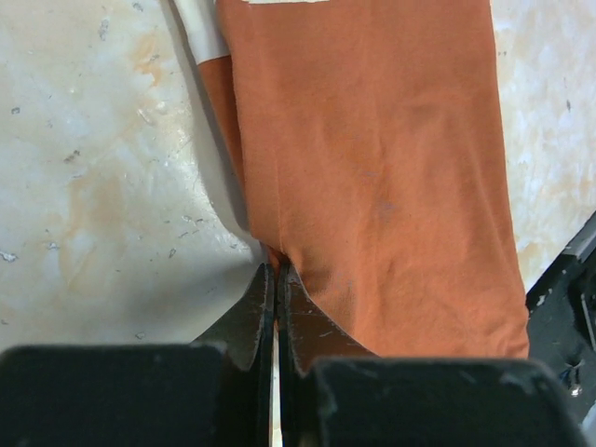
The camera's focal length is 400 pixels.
Q1. Tell me the distance from the viewpoint to point <301, 101>. A rough figure will do. Tell me briefly.
A1. From the lens, point <301, 101> is about 6 in away.

Q2. Tell me the distance from the viewpoint to point <509, 255>. A rough figure will do. Tell me briefly.
A2. From the lens, point <509, 255> is about 9 in away.

Q3. Tell me the distance from the viewpoint to point <233, 242>. A rough figure will do. Tell me briefly.
A3. From the lens, point <233, 242> is about 6 in away.

Q4. Tell me the distance from the viewpoint to point <4, 49>. A rough figure will do. Tell me briefly.
A4. From the lens, point <4, 49> is about 4 in away.

Q5. Tell me the distance from the viewpoint to point <386, 243>. A rough figure will do. Tell me briefly.
A5. From the lens, point <386, 243> is about 7 in away.

